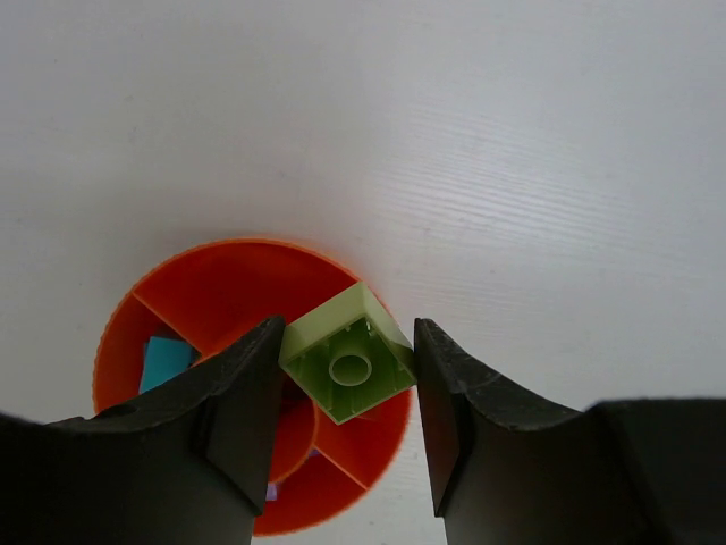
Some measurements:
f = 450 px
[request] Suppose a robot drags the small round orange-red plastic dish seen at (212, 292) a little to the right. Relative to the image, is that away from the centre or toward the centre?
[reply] toward the centre
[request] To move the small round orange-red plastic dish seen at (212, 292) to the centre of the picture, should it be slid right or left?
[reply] right
